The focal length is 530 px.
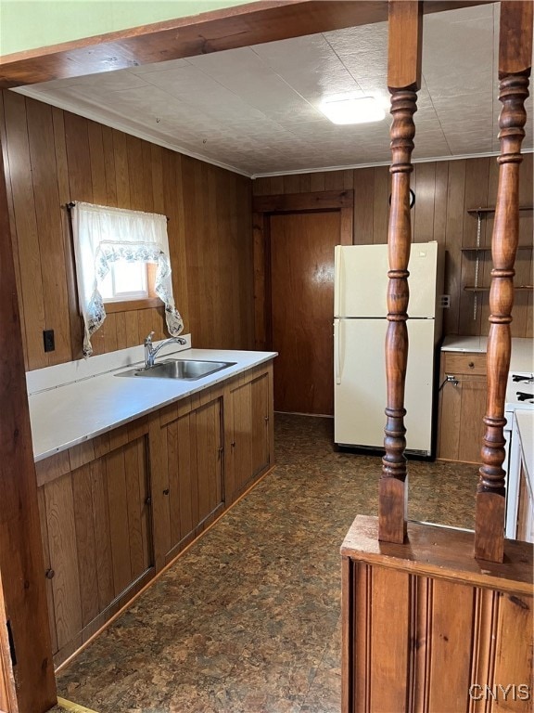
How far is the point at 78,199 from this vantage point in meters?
2.85

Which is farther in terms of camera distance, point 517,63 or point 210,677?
point 210,677

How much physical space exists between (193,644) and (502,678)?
135 centimetres

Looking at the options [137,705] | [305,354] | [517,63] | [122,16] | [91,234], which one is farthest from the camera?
[305,354]

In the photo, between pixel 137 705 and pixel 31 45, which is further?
pixel 137 705

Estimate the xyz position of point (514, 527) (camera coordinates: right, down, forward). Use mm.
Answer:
(1028, 712, 2197)

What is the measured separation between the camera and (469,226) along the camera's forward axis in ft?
14.1

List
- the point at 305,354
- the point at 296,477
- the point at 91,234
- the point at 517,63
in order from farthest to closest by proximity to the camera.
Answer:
the point at 305,354
the point at 296,477
the point at 91,234
the point at 517,63

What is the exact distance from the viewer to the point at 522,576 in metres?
1.05

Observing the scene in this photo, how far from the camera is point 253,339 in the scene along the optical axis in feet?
16.9

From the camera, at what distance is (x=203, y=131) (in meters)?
3.34

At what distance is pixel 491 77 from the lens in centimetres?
251

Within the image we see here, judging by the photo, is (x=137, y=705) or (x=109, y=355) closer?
(x=137, y=705)

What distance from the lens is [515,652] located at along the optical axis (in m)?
1.07

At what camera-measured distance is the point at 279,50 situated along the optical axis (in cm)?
215

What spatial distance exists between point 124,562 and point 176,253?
7.16 ft

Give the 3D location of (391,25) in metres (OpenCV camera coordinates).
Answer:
(0.25, -0.66, 1.05)

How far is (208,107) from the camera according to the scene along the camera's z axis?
2859 mm

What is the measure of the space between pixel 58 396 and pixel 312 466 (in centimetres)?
202

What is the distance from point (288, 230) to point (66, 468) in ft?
11.8

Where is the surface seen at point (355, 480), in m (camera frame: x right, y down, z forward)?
(0.61, 0.86, 3.66)

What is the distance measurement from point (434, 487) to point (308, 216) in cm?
268

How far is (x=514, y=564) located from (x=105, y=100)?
2741 millimetres
